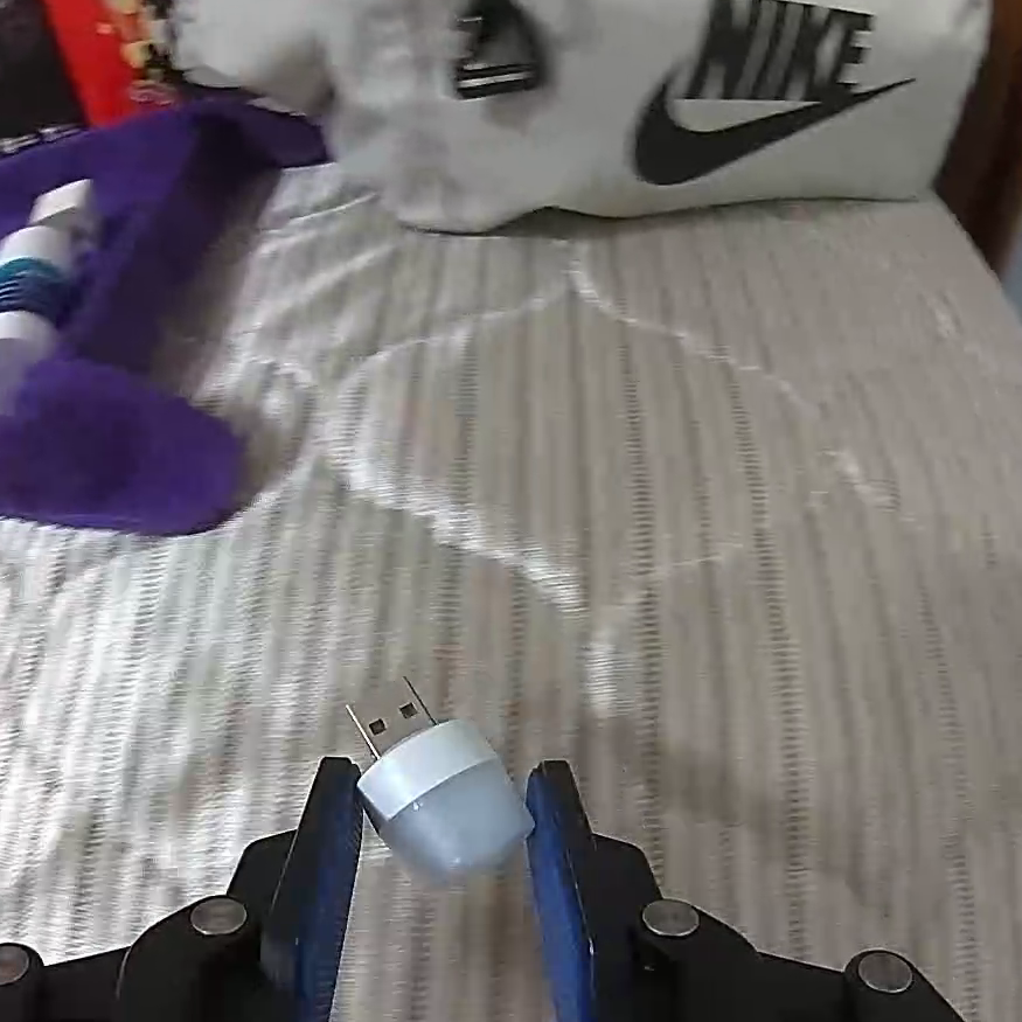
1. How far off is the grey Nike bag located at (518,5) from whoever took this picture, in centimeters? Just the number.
16.1
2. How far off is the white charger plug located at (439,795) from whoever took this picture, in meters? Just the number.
0.105
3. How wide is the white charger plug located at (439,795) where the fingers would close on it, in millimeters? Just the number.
22
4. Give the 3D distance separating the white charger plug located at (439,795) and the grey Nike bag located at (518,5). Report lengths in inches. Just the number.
8.5
